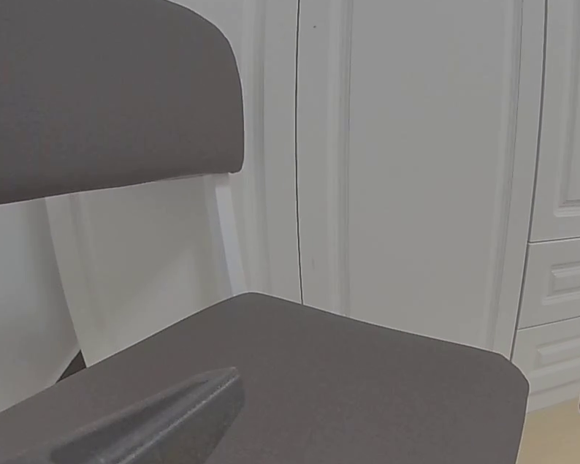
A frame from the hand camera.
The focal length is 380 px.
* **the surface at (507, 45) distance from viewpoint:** 47.8 centimetres
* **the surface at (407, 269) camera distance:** 60.0 centimetres
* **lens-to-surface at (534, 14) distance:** 45.7 centimetres
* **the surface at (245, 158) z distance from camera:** 55.0 centimetres
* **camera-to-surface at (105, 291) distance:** 62.1 centimetres
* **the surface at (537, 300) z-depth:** 61.9 centimetres
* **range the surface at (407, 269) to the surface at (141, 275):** 42.3 centimetres
